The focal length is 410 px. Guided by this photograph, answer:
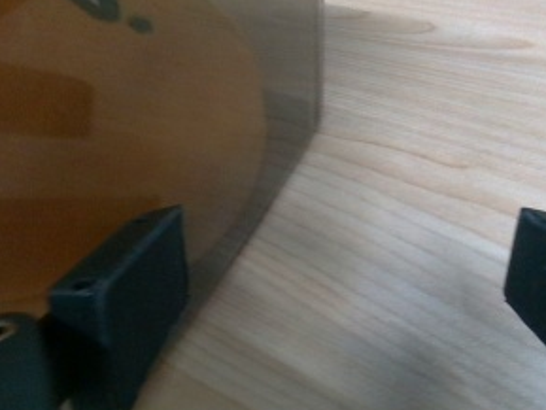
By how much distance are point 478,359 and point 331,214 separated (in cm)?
7.0

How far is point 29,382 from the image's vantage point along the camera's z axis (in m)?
0.05

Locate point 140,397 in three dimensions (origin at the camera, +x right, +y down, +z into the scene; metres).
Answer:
(-0.040, 0.059, 0.128)

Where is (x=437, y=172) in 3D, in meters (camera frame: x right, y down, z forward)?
(0.066, -0.013, 0.159)

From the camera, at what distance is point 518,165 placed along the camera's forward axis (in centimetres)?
15.4

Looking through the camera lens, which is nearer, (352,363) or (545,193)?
(352,363)

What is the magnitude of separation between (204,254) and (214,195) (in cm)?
2.1

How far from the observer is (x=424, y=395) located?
0.11 m

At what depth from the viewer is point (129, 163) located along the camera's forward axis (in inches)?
3.90

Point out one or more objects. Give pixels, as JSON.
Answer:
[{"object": "curved wall", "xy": [95, 127]}]

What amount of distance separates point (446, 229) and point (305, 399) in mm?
76

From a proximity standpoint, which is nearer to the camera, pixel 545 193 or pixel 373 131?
pixel 545 193

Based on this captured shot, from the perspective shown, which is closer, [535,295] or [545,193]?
[535,295]

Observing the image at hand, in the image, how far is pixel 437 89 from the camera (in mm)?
190

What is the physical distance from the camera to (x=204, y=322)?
13.9 cm

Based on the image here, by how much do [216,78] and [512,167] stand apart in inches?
4.66

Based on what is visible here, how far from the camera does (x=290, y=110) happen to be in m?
0.16

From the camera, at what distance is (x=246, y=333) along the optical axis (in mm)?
134
